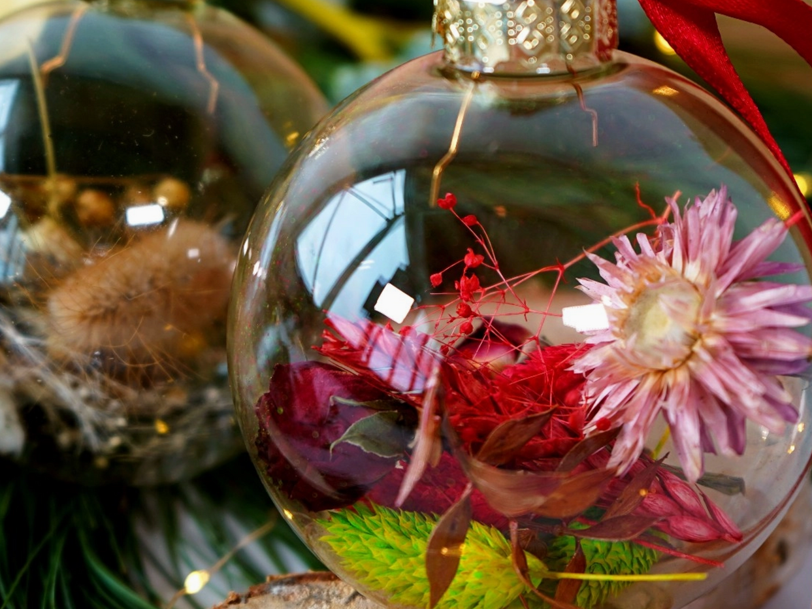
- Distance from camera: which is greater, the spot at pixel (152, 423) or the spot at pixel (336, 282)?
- The spot at pixel (152, 423)
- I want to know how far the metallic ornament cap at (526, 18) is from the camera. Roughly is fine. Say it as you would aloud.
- Twenty centimetres
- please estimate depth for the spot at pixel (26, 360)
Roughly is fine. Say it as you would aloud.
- Twenty-five centimetres
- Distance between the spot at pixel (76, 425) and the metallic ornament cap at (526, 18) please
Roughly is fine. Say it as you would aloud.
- Eleven centimetres
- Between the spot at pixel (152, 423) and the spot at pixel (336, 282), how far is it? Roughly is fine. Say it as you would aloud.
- Seven centimetres
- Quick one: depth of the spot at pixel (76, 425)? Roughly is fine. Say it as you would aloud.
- Twenty-six centimetres
